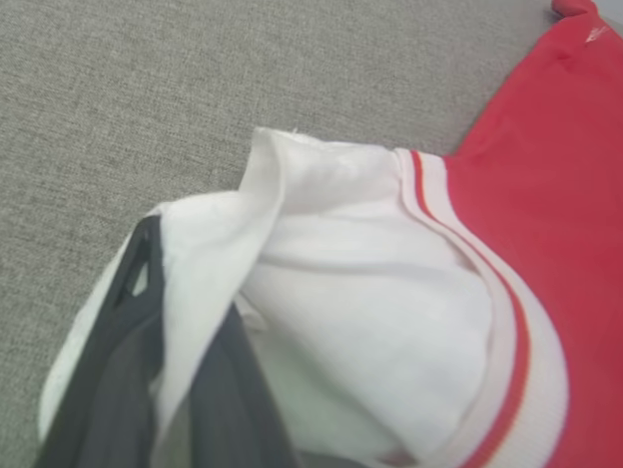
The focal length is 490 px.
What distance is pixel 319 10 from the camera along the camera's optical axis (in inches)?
9.99

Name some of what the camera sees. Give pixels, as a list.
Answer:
- white sleeve panel [370, 301]

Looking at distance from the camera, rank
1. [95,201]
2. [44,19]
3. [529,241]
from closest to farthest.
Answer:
1. [95,201]
2. [44,19]
3. [529,241]

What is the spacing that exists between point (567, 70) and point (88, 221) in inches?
11.22

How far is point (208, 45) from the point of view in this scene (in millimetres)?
205

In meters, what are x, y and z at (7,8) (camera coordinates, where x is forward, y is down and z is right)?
(0.173, -0.094, -0.124)

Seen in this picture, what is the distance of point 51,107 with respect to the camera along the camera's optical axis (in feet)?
0.512

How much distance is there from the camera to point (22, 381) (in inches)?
4.62

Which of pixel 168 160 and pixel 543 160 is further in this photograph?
pixel 543 160

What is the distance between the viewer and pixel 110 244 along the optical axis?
0.142m

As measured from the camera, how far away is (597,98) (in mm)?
303

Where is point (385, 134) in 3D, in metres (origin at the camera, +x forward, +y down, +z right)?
(0.214, -0.042, 0.030)

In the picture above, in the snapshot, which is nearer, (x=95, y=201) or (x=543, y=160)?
(x=95, y=201)

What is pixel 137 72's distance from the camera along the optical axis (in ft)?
0.592

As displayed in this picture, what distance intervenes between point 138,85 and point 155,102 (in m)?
0.011

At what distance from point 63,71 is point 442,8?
23.4cm

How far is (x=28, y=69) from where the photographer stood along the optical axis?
161 mm
